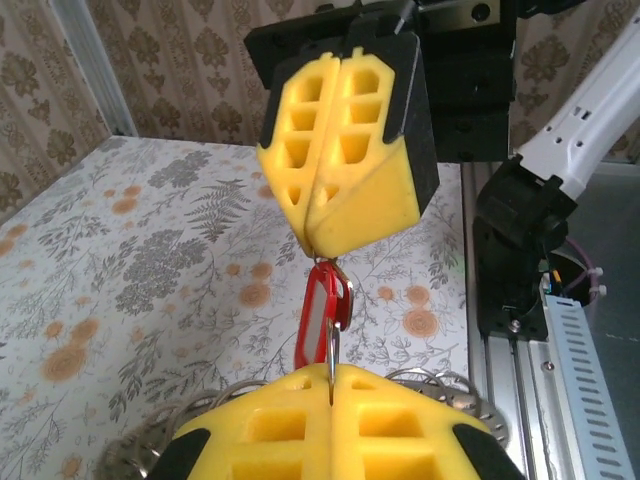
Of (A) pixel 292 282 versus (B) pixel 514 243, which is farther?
(A) pixel 292 282

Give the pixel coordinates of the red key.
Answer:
(320, 312)

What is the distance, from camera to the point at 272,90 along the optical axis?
138 millimetres

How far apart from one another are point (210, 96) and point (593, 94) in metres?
0.66

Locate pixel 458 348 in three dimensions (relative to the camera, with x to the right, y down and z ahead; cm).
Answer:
(14.7, 11.7, 42.3)

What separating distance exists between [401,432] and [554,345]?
428mm

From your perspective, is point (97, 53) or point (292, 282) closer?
point (292, 282)

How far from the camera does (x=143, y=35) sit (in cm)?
72.5

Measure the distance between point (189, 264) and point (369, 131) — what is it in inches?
18.35

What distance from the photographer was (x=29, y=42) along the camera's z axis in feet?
2.17

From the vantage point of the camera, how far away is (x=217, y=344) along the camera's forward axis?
43.8 cm

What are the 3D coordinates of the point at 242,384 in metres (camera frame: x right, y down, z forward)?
(-0.081, 0.144, 0.389)

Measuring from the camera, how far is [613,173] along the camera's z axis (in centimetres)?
64.5

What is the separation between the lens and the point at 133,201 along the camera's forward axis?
642 mm

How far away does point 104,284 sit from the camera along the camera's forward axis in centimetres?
51.2

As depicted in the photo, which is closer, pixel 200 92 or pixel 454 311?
pixel 454 311

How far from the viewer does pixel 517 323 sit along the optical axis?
42.8 centimetres

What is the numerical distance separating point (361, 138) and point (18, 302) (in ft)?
1.85
